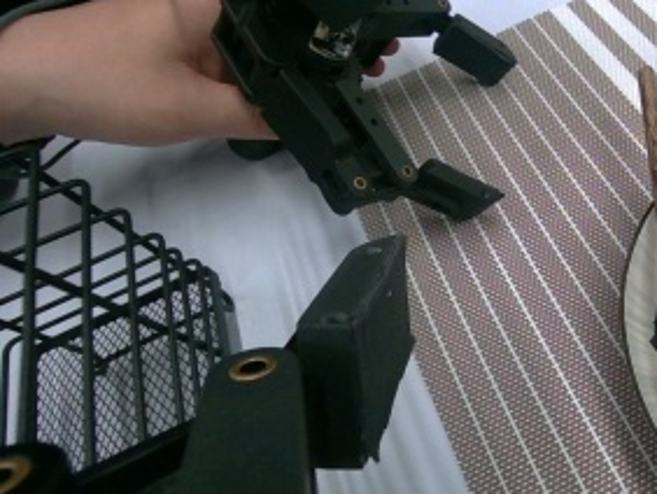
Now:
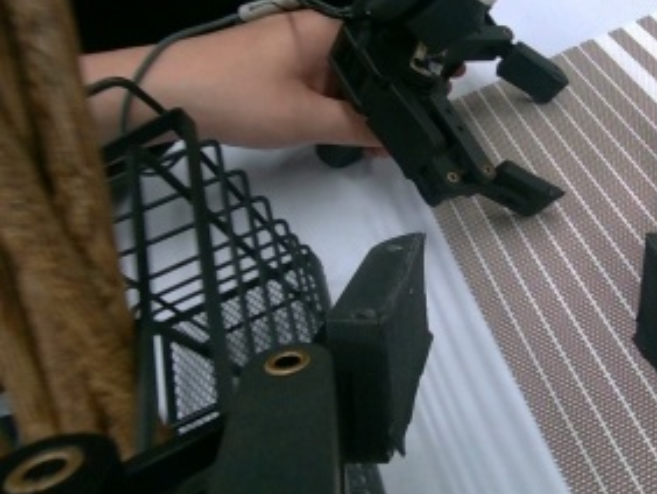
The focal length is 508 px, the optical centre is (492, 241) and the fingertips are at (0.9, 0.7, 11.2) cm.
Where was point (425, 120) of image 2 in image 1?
[325, 113]
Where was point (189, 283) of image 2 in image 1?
[62, 302]
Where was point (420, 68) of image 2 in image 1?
[321, 50]
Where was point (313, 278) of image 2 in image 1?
[210, 294]
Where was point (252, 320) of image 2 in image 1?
[142, 344]
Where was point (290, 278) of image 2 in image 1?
[192, 292]
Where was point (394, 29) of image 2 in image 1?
[283, 1]
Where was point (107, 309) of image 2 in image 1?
out of view
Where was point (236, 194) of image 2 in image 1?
[91, 207]
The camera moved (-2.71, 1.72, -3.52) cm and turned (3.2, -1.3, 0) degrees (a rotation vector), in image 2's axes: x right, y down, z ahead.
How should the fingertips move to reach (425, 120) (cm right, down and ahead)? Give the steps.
In image 1: (325, 113)
Lens distortion: small
With the camera's turn undone = (325, 113) rotated by (-3.2, 1.3, 0) degrees = (340, 144)
Shift in x = 340 - 425 = -85 px
Pixels from centre = 340 - 492 = -152 px
Depth = (focal length * move right - pixels from centre * move ahead) / shift = (508 * (-2.71) - (-152) * (-3.52)) / (-85) = (-1376.68 - 535.04) / (-85) = -1911.72 / (-85) = 22.5 cm
Right of the camera = (x - centre x) * depth / focal length = (425 - 492) * 22.5 / 508 = -3.0 cm
Down from the camera = (y - centre y) * depth / focal length = (120 - 241) * 22.5 / 508 = -5.4 cm
From the fingertips = (right, down, depth) - fingertips = (-3.0, -5.4, 22.5) - (0.9, 0.7, 11.2) = (-3.9, -6.1, 11.3) cm
Between the fingers? no
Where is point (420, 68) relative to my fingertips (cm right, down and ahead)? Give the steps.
In image 1: (321, 50)
Lens distortion: small
With the camera's turn undone = (321, 50) rotated by (-3.2, 1.3, 0) degrees = (337, 83)
Shift in x = 337 - 420 = -83 px
Pixels from centre = 337 - 492 = -155 px
Depth = (focal length * move right - pixels from centre * move ahead) / shift = (508 * (-2.71) - (-155) * (-3.52)) / (-83) = (-1376.68 - 545.6) / (-83) = -1922.28 / (-83) = 23.2 cm
Right of the camera = (x - centre x) * depth / focal length = (420 - 492) * 23.2 / 508 = -3.3 cm
Down from the camera = (y - centre y) * depth / focal length = (68 - 241) * 23.2 / 508 = -7.9 cm
From the fingertips = (right, down, depth) - fingertips = (-3.3, -7.9, 23.2) - (0.9, 0.7, 11.2) = (-4.2, -8.6, 12.0) cm
Between the fingers? no
